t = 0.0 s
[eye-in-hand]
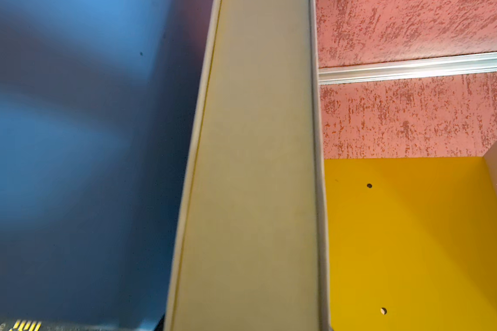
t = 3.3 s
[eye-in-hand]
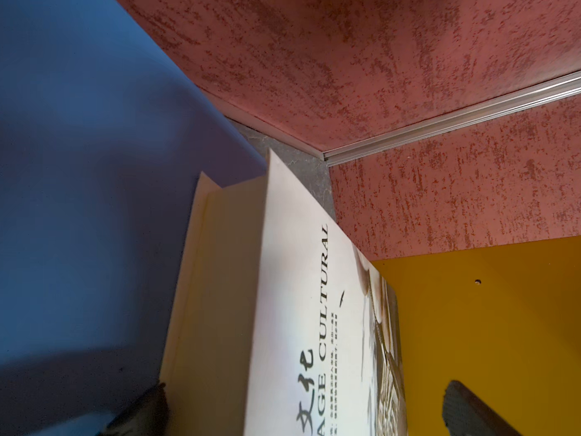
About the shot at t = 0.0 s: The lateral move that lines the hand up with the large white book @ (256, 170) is 0.6 centimeters to the right.
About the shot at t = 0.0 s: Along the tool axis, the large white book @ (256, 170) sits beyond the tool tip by 1.7 centimeters.
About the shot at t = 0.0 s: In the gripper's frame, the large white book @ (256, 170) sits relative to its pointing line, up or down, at 4.4 centimeters up.
